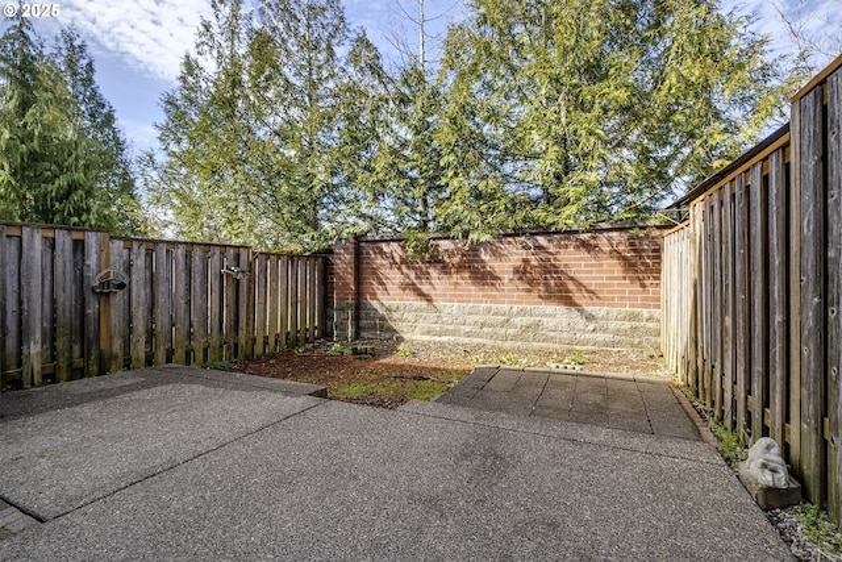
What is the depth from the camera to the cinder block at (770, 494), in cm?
171.3
